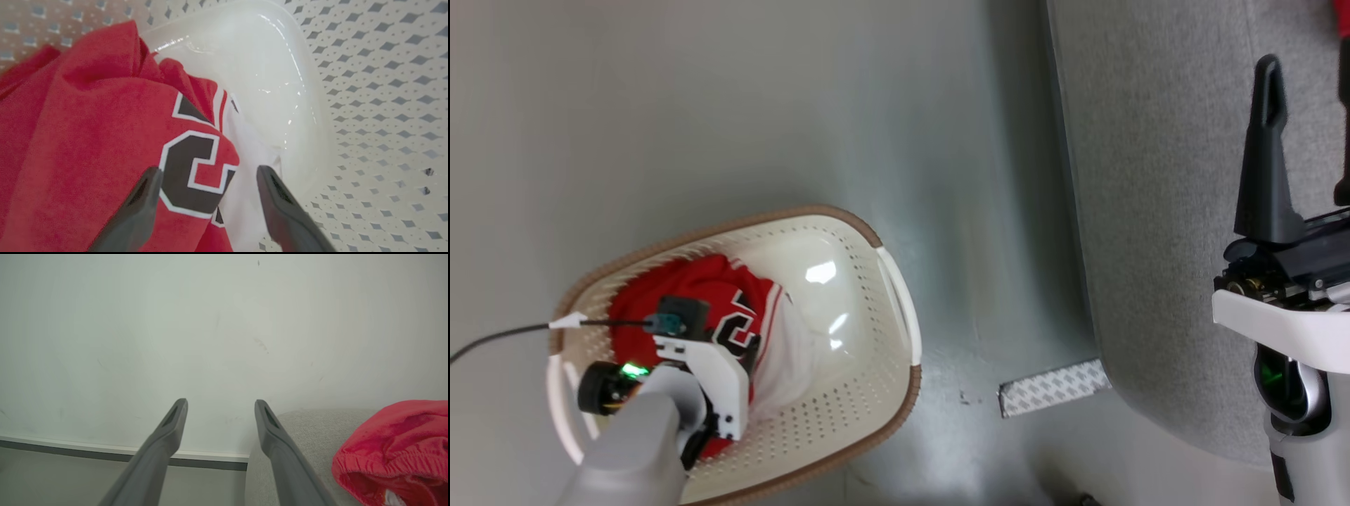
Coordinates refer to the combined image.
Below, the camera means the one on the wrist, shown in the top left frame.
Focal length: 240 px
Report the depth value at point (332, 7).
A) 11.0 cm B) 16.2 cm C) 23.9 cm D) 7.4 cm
B
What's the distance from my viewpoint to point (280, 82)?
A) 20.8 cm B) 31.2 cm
A
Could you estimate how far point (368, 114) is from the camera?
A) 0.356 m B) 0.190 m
B
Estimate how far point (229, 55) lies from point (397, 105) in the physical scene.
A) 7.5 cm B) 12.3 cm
B
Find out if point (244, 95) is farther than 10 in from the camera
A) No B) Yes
A
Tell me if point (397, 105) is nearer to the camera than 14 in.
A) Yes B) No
A
